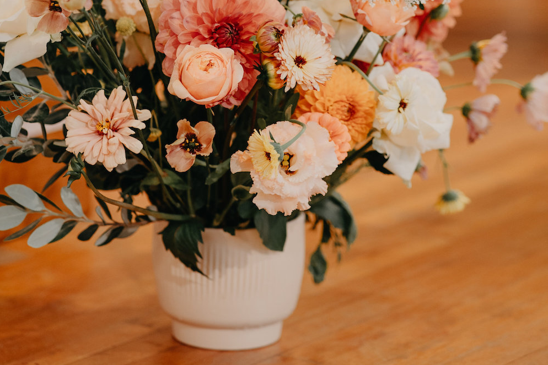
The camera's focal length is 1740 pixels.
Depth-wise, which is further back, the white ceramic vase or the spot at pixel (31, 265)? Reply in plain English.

The spot at pixel (31, 265) sits farther back.

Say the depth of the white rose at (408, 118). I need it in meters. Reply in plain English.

Somewhere near 1.64 meters.

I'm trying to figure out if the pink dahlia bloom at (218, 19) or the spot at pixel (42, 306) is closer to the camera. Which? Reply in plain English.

The pink dahlia bloom at (218, 19) sits closer.

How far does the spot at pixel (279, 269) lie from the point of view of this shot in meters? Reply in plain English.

Somewhere near 1.75 meters.

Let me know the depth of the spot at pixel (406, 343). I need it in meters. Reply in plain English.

Depth: 1.82 meters.

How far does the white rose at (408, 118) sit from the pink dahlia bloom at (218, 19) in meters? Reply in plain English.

Looks like 0.21 meters.

